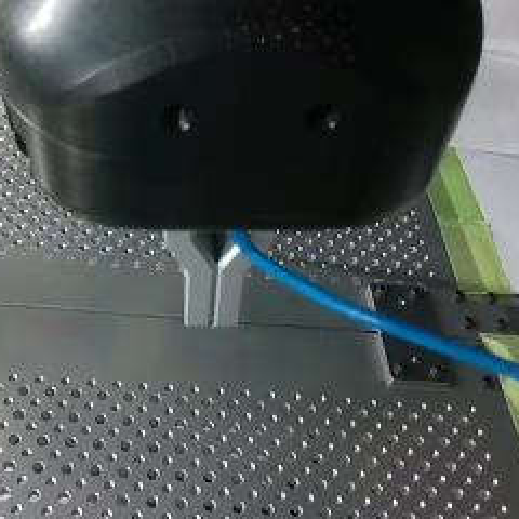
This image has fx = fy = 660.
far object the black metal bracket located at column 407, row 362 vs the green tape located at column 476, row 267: the green tape
